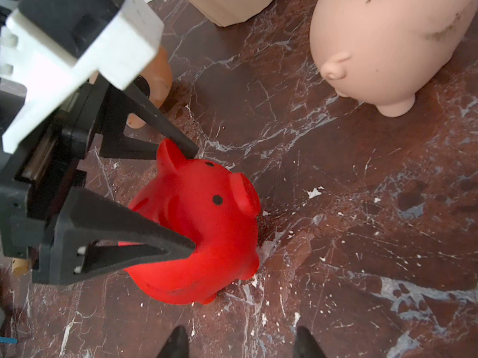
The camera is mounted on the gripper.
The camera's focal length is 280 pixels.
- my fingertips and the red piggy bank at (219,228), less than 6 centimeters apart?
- No
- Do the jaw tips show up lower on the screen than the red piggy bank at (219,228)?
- Yes
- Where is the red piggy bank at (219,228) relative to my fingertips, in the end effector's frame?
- Left 1.4 centimeters, then down 3.1 centimeters, then forward 10.0 centimeters
